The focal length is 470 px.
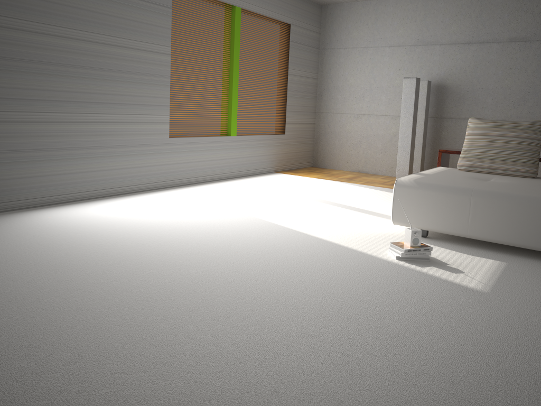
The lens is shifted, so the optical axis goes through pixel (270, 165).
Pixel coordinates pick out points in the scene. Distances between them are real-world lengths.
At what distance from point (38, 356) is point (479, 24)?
25.0 ft

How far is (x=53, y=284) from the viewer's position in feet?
9.17

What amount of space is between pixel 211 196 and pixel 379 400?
4.16 m

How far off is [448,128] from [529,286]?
16.6 feet

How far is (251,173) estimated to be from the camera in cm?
770

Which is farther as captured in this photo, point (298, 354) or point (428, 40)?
point (428, 40)

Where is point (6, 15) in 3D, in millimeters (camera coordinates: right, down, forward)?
(-2437, -1389, 4313)

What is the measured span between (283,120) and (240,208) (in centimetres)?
386

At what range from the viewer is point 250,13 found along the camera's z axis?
24.9 feet

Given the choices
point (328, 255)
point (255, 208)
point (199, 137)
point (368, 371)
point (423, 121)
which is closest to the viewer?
point (368, 371)

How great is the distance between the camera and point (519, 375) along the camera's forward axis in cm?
203

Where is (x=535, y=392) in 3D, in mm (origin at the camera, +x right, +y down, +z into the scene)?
(1086, 928, 1910)

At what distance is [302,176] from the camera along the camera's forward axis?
7936 mm

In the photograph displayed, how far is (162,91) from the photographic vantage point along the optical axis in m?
5.96

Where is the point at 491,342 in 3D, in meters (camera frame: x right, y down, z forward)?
(1.10, 0.88, 2.32)

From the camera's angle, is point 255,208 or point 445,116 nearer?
point 255,208

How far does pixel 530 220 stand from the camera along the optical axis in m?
3.70

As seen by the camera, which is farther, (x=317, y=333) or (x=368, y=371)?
(x=317, y=333)

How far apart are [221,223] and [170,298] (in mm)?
1786

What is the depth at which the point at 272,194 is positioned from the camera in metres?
6.11

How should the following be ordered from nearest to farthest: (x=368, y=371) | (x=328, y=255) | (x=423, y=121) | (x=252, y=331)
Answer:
(x=368, y=371)
(x=252, y=331)
(x=328, y=255)
(x=423, y=121)

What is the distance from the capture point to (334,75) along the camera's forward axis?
8963 mm

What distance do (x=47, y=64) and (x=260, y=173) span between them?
158 inches
